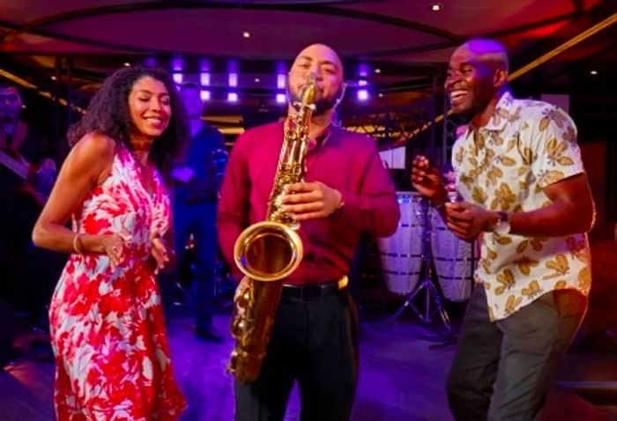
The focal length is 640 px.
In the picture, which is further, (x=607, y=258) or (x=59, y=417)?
(x=607, y=258)

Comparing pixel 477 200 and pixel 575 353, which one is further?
pixel 575 353

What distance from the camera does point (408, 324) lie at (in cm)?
684

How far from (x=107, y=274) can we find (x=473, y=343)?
1.47 meters

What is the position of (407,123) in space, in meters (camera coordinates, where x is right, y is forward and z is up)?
(1.92, 12.33, 1.68)

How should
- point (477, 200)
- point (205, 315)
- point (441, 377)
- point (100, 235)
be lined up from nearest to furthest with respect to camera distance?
point (100, 235)
point (477, 200)
point (441, 377)
point (205, 315)

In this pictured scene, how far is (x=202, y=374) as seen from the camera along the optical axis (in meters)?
4.70

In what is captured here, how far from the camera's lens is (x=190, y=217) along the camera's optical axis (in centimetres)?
559

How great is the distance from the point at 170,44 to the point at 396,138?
466 centimetres

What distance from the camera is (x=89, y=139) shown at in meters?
2.29

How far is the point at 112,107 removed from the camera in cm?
242

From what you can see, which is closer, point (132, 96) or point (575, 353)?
point (132, 96)

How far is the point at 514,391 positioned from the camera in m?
2.28

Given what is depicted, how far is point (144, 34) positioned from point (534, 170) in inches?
261

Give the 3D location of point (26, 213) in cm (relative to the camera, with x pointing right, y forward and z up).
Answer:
(-236, 533, -3)

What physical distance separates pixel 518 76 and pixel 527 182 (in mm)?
7367

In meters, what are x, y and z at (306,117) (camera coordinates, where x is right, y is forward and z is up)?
(-0.01, 2.23, 0.33)

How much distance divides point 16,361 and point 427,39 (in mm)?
5731

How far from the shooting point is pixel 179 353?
5.30m

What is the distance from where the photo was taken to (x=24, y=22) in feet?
24.7

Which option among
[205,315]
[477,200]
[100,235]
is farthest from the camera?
[205,315]

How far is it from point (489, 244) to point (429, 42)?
5.95 metres

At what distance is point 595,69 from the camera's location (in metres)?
9.46
